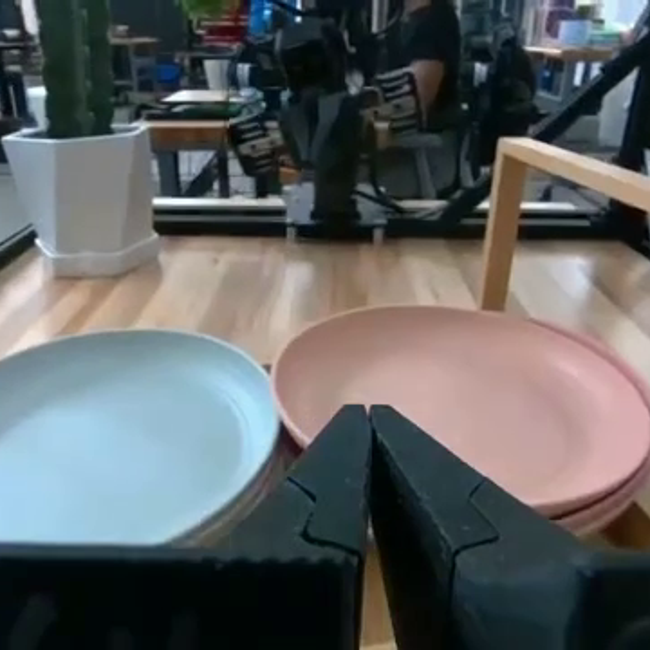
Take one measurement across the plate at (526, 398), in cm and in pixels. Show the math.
Real span ≈ 20.1 cm
Opposite edges: (287, 343), (649, 450)
Span in the image = √((649 − 287)² + (450 − 343)²) = 377 px
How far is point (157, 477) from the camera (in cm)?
32.9
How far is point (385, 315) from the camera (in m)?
0.408
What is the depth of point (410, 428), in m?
0.091
